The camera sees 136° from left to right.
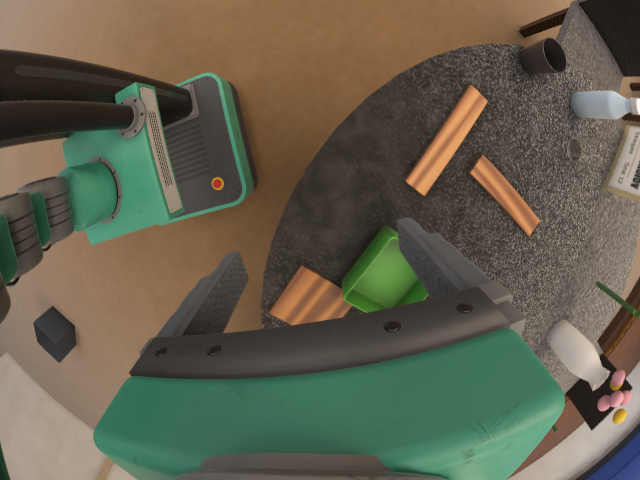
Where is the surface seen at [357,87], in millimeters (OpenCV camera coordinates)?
(160, -652, 1020)

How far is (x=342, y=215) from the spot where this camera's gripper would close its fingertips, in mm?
281

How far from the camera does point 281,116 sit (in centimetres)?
106.7

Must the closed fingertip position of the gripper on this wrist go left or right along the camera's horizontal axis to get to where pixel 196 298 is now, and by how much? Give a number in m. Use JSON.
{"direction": "left", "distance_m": 0.062}

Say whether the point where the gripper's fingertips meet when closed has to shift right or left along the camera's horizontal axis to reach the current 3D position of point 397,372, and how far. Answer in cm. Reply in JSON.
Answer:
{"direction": "right", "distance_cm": 1.7}

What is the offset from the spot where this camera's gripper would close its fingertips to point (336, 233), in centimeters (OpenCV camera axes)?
(2.9, -1.9, 28.5)

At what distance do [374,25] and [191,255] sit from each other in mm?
1427

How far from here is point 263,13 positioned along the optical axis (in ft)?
2.908

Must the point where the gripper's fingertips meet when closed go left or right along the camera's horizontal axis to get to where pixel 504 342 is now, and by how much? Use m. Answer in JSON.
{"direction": "right", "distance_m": 0.042}

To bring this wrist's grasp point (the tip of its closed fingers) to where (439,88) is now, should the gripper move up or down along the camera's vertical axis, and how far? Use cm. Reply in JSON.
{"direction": "up", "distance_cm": 26.5}

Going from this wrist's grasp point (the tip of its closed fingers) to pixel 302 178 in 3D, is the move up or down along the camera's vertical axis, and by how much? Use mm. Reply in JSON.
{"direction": "up", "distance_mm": 109}

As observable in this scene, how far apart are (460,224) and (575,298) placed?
1.797ft

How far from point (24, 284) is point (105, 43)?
2329mm

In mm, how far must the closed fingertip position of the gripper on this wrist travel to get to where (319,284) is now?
321

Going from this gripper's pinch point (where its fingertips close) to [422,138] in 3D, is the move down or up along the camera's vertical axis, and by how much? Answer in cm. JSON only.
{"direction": "up", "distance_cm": 17.9}

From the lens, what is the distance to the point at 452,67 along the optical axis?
1.186ft

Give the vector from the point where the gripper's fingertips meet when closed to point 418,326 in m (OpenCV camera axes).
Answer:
(0.025, 0.014, -0.123)

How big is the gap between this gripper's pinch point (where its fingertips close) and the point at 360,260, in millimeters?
295

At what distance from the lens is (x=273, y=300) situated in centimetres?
52.1

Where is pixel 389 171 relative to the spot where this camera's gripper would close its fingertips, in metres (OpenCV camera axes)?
(0.117, -0.122, 0.246)
